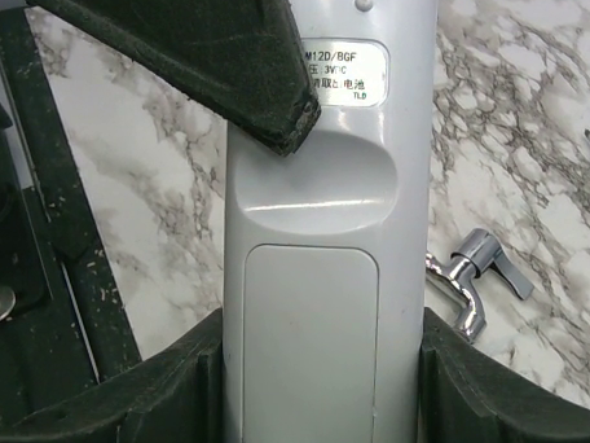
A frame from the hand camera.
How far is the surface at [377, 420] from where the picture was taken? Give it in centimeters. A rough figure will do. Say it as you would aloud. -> Ten centimetres.
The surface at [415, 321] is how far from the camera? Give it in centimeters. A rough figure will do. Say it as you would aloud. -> Eleven centimetres.
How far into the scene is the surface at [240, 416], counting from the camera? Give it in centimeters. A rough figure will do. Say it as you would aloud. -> Eleven centimetres.
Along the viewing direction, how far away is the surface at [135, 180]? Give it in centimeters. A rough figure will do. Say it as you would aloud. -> Forty-four centimetres.
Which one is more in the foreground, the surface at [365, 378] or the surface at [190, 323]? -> The surface at [365, 378].
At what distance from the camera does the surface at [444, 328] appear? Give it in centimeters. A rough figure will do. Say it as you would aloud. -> Twelve centimetres.
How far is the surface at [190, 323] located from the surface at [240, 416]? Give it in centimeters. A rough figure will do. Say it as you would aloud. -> Twenty-eight centimetres.
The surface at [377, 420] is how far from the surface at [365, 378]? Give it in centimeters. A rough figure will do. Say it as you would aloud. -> One centimetre.
